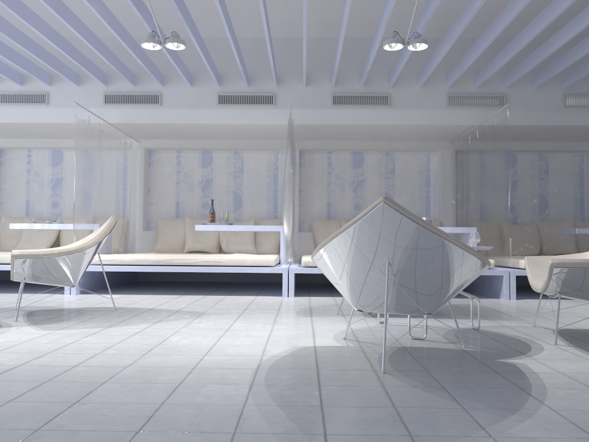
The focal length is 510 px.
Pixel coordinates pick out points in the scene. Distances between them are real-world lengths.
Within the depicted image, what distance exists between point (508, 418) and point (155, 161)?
661cm

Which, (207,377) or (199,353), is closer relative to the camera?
(207,377)

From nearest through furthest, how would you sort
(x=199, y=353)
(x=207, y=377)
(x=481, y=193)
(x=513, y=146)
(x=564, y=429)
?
1. (x=564, y=429)
2. (x=207, y=377)
3. (x=199, y=353)
4. (x=481, y=193)
5. (x=513, y=146)

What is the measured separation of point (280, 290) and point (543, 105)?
389cm

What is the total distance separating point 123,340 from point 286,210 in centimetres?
271

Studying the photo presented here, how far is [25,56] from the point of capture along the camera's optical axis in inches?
249

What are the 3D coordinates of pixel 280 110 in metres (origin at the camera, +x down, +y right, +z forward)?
(-1.35, -0.17, 6.24)

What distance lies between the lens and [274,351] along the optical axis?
8.37ft

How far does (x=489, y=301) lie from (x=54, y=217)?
6.00 m

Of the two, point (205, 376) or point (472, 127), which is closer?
point (205, 376)

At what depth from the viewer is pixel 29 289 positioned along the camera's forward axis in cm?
570

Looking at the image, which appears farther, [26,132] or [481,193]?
[26,132]

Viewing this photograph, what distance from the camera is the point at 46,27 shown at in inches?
189

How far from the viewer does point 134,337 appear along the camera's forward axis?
9.53 feet

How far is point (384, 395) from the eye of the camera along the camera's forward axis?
6.01 feet

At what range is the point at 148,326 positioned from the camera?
10.9 feet

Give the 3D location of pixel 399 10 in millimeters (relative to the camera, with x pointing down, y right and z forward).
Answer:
(-2282, 1136, 5522)

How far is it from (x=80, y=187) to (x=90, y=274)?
37.2 inches

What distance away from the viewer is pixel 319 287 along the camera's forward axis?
20.8 feet

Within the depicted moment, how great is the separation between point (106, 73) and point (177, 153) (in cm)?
155

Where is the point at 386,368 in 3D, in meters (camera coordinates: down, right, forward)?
(0.65, 0.40, 2.24)

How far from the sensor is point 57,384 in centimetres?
193

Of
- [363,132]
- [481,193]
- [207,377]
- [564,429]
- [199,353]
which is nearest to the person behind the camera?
[564,429]
